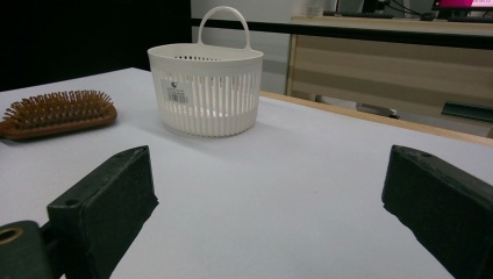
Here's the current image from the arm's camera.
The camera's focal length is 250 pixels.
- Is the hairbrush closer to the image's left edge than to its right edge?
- Yes.
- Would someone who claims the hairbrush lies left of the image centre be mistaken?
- No.
